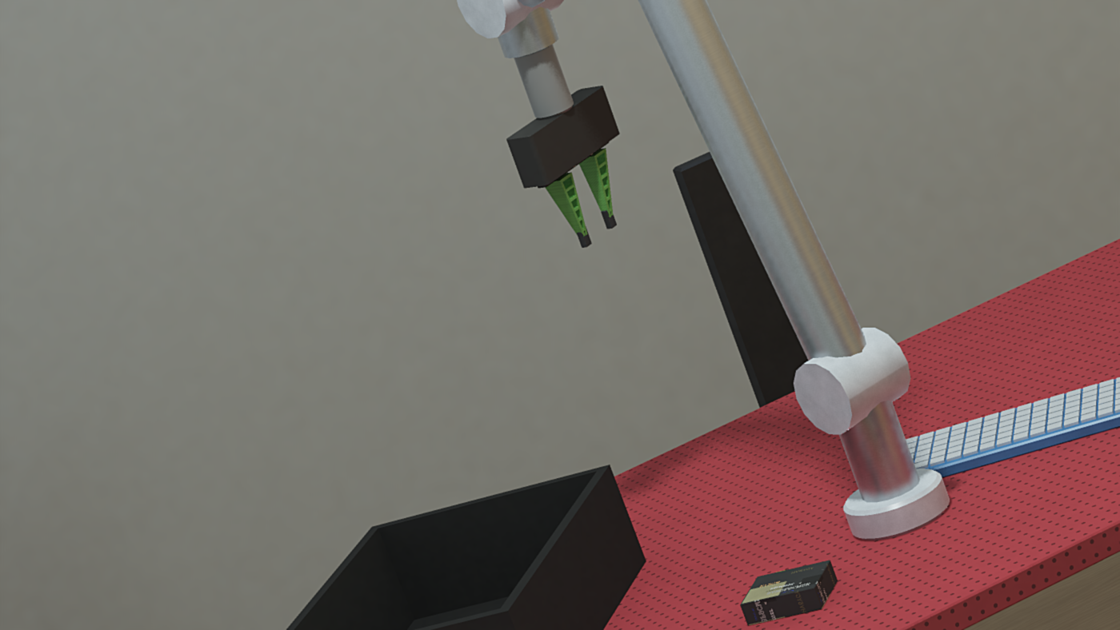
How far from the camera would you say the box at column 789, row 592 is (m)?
3.41 m
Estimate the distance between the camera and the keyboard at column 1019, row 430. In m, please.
3.66 m
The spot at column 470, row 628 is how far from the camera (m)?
3.38 m
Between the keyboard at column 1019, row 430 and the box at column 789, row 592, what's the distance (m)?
0.40 m
